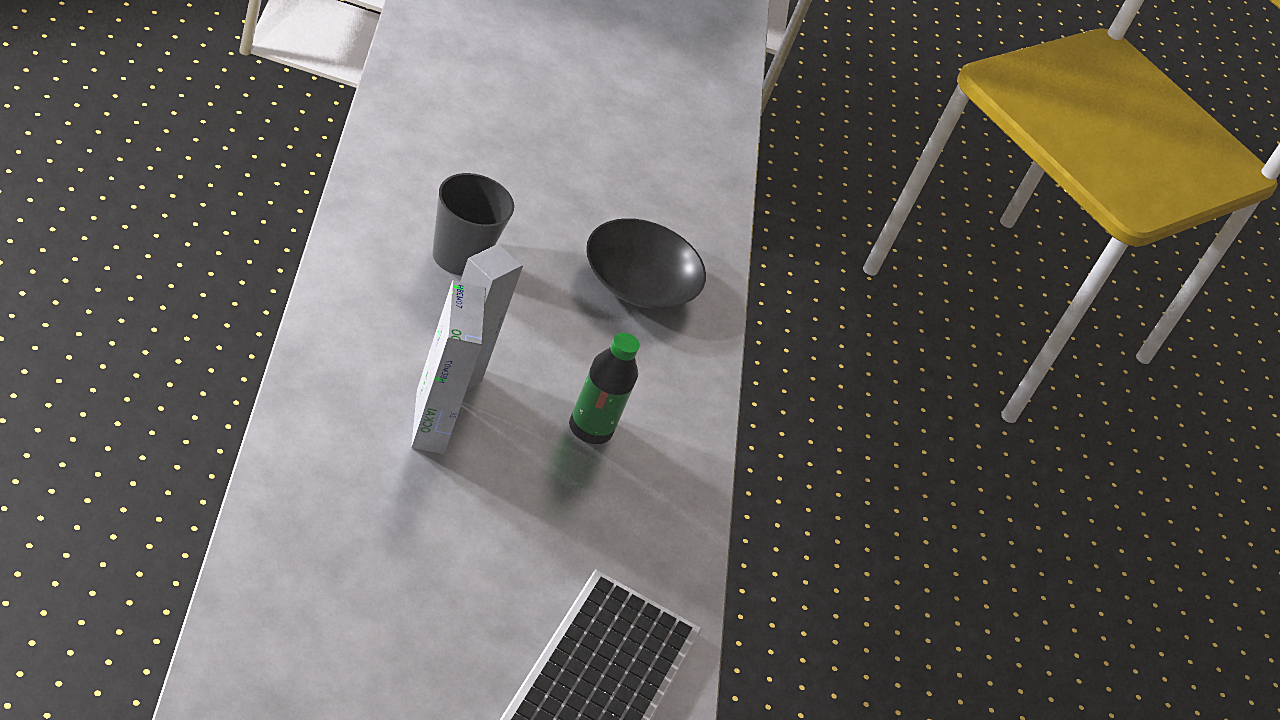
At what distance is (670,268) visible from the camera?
8.215 ft

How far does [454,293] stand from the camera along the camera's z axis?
2.109 m

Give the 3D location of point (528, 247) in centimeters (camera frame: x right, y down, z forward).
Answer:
(-13.8, -13.9, 246.4)

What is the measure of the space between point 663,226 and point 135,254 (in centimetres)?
100.3

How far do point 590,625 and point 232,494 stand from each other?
15.54 inches

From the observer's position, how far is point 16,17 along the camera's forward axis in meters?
3.399

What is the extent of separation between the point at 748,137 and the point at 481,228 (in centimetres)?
56.8

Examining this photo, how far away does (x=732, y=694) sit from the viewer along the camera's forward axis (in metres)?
2.853

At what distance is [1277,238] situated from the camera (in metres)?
4.082

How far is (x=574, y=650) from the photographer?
203.9 centimetres

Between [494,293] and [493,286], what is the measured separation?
15 millimetres

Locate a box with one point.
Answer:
(449, 367)

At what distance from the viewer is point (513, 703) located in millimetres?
1971

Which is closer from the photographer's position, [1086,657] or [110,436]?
[110,436]

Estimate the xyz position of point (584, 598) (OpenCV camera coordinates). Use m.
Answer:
(-0.058, 0.250, 2.089)

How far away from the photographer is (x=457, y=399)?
2.126 m

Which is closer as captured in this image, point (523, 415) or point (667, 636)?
point (667, 636)

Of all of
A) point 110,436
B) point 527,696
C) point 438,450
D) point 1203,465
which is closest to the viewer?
point 527,696

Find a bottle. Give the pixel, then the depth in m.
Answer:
[606,391], 2.206 m
